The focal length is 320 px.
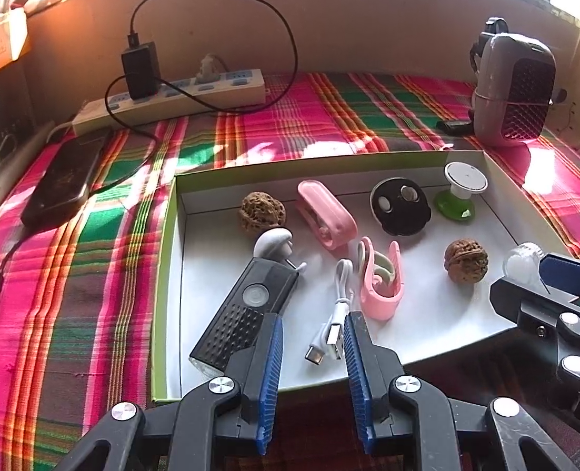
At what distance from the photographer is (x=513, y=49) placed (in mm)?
224

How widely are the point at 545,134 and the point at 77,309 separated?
1.909 ft

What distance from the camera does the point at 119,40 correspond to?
37.7 centimetres

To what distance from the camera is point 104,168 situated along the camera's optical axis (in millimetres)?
289

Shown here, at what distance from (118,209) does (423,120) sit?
1.118ft

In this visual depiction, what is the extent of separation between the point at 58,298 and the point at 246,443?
19.1cm

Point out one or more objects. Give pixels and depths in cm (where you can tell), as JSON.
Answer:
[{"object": "black torch", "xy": [243, 313], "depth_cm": 14.6}, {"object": "white USB cable", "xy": [336, 324]}, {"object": "green-and-white holder", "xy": [461, 190], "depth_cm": 20.6}, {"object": "power strip", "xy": [175, 98], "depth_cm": 34.7}, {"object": "dark phone", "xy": [59, 187], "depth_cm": 24.9}, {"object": "black disc", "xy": [399, 206], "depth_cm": 20.4}]

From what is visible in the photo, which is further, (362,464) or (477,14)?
(477,14)

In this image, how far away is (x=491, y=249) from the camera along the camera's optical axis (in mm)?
199

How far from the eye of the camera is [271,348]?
9.3 cm

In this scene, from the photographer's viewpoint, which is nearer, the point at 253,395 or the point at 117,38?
the point at 253,395

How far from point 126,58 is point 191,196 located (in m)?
0.248

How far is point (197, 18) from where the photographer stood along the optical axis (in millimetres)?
382

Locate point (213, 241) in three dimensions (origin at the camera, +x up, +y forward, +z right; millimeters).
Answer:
(-4, 209, -50)

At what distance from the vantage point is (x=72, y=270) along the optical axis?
0.645 feet

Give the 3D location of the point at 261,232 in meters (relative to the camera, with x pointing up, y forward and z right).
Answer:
(0.002, 0.196, -0.017)

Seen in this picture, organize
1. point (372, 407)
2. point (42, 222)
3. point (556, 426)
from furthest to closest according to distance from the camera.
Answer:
point (42, 222)
point (556, 426)
point (372, 407)

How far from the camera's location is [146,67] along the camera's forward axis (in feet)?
1.084
